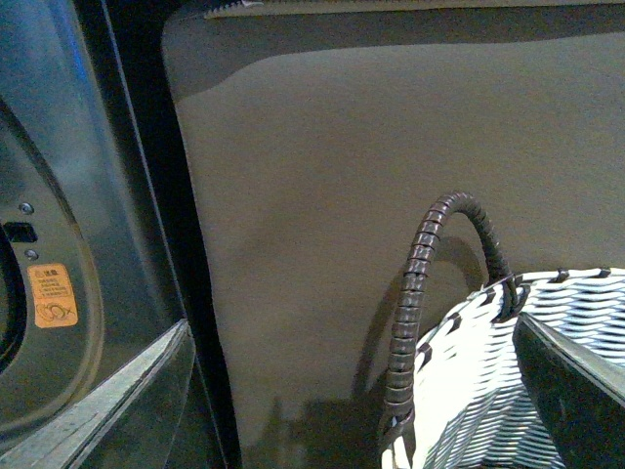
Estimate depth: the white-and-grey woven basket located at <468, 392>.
0.294 meters
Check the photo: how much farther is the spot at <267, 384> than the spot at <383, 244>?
0.072 meters
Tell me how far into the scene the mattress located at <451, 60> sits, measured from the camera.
The camera can't see the mattress from here.
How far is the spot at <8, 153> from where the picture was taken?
0.239 meters
